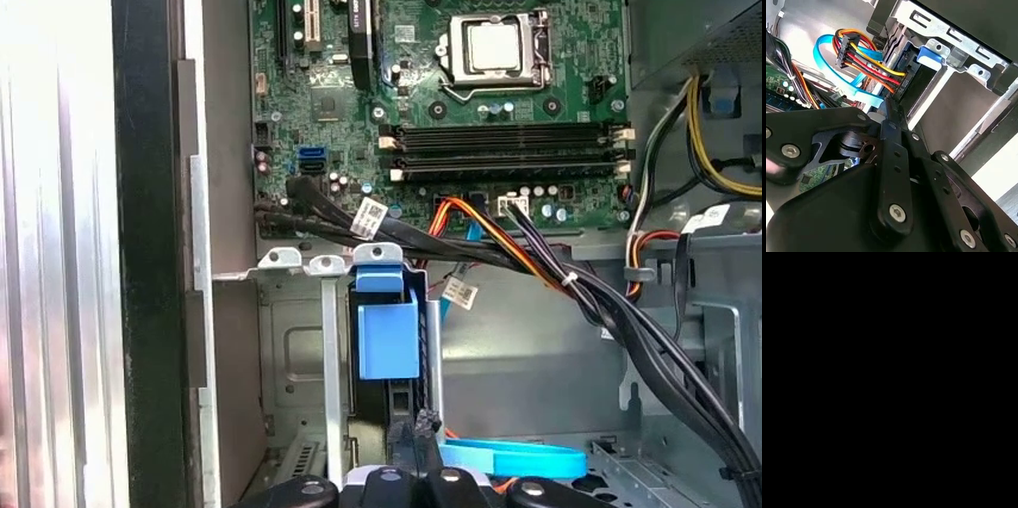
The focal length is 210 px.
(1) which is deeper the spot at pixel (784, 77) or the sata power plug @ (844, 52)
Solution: the spot at pixel (784, 77)
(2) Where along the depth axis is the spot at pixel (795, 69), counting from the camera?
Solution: approximately 23.2 cm
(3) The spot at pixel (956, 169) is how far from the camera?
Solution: approximately 11.5 cm
